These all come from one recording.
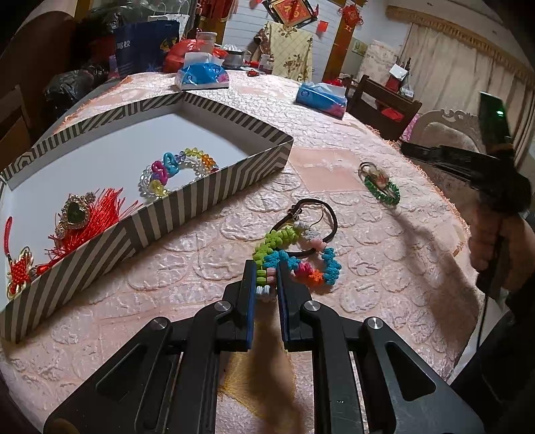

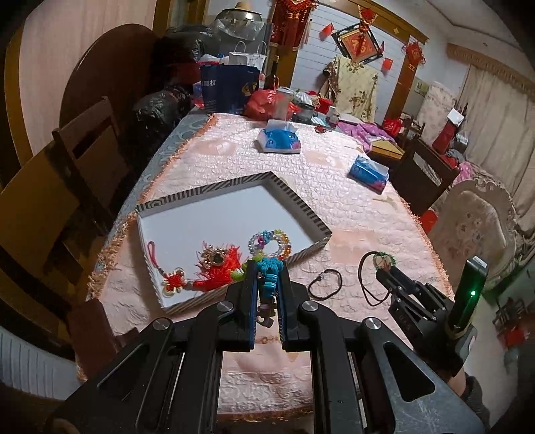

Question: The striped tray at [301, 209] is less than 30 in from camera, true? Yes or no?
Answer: yes

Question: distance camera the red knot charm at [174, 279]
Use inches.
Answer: Approximately 12 in.

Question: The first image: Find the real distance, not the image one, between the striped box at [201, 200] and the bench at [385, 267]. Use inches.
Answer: 7 in

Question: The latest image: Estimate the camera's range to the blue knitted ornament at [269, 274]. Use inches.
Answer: 4 in.

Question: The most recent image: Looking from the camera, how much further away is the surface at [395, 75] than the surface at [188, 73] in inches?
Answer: That's about 49 in.

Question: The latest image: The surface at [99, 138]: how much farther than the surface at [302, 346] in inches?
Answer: That's about 21 in.

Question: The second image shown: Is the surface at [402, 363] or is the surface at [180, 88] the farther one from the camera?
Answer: The surface at [180, 88] is further.

